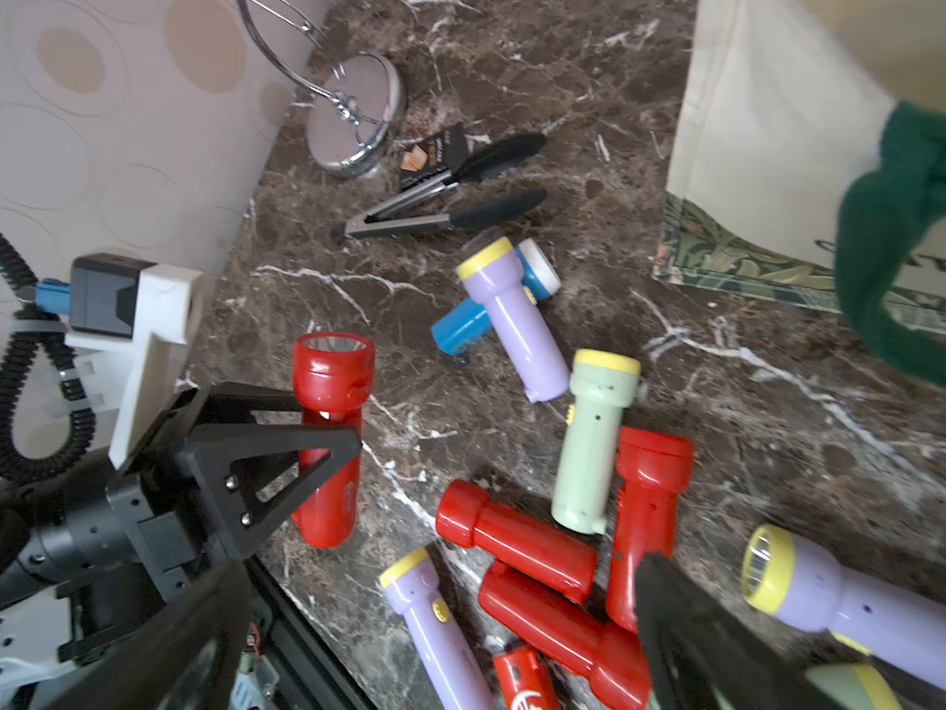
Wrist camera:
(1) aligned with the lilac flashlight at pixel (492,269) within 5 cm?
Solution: yes
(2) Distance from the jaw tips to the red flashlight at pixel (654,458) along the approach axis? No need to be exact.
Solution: 14 cm
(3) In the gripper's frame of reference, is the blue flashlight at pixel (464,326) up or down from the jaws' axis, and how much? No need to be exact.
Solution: down by 5 cm
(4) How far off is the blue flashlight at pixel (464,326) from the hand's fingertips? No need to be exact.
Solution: 26 cm
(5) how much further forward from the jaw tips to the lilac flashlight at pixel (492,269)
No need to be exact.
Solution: 22 cm
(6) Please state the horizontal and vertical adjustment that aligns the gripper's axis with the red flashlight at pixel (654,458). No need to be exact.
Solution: right by 14 cm and down by 9 cm
